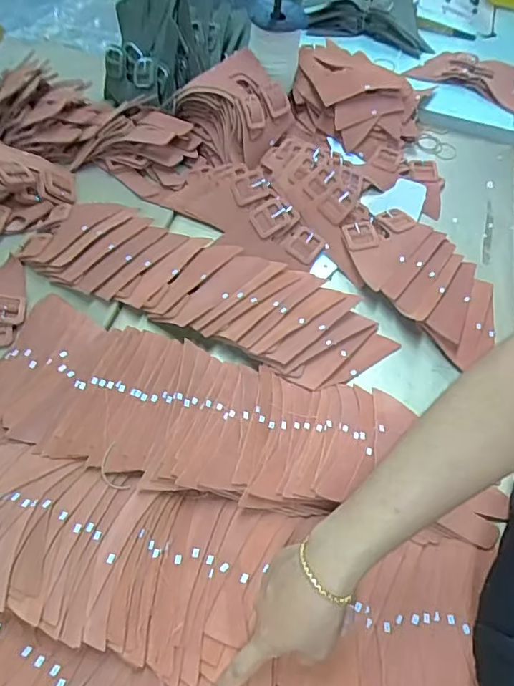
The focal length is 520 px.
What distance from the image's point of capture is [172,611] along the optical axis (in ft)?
1.491

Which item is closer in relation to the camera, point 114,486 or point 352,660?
point 352,660

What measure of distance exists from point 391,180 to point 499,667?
706 millimetres

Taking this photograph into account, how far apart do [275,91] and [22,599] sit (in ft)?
2.489

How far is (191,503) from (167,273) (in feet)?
1.053

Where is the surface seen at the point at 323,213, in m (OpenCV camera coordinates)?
(0.099, -0.194, 0.770)

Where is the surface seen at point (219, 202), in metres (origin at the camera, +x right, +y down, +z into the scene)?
(-0.056, -0.211, 0.775)

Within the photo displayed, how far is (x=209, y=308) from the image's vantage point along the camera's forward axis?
66.1cm

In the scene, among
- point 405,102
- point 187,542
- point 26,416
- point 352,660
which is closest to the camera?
point 352,660

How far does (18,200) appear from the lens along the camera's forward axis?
0.743 metres

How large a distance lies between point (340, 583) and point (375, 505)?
60 millimetres

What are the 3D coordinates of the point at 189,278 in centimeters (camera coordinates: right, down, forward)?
(-9.1, -8.7, 69.1)

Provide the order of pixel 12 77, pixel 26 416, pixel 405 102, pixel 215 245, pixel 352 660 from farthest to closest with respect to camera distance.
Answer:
pixel 405 102 → pixel 12 77 → pixel 215 245 → pixel 26 416 → pixel 352 660

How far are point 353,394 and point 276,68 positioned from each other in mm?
571

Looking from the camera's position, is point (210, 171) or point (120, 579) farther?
point (210, 171)

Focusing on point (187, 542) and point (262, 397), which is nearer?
point (187, 542)

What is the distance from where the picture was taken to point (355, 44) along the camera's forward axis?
105.5 cm

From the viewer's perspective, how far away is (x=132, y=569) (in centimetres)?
46.3

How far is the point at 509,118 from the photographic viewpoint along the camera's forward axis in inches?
37.74

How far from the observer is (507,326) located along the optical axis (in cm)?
71.0

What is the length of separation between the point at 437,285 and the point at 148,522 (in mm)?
487

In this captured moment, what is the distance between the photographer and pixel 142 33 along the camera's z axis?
840 millimetres

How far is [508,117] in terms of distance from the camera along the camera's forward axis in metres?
0.962
